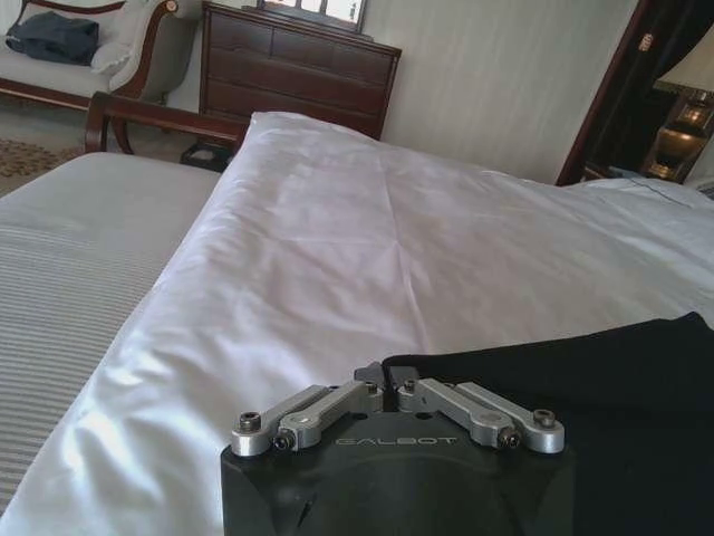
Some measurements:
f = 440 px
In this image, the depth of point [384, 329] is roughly 50.2 centimeters.
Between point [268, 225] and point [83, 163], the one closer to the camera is point [268, 225].
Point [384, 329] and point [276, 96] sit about 255.2 centimeters from each other.
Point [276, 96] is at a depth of 271.1 centimeters.
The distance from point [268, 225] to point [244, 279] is 19.7 centimeters.
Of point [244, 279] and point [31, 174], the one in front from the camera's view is point [244, 279].
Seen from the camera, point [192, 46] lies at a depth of 281.3 centimeters.
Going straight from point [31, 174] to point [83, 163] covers 117.4 centimeters.
